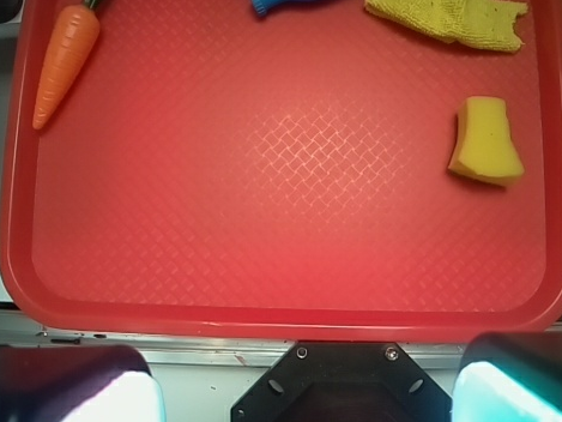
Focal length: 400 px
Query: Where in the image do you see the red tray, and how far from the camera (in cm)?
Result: (286, 319), 27.8 cm
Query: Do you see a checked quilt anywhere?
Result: No
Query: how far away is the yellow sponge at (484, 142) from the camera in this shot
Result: 27.4 cm
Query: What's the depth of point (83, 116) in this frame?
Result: 31.2 cm
